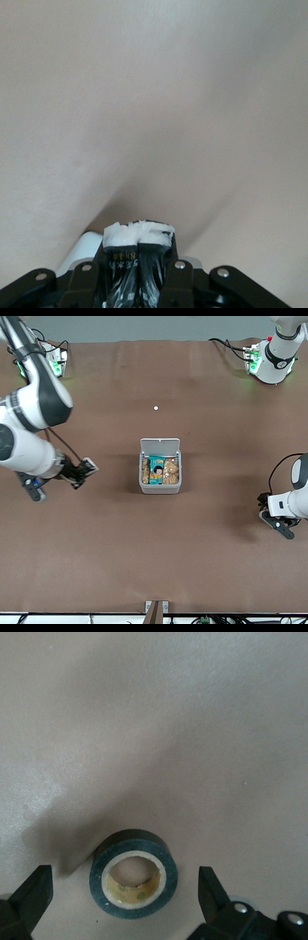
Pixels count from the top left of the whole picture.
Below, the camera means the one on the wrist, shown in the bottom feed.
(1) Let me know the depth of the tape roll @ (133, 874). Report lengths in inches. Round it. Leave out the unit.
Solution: 6
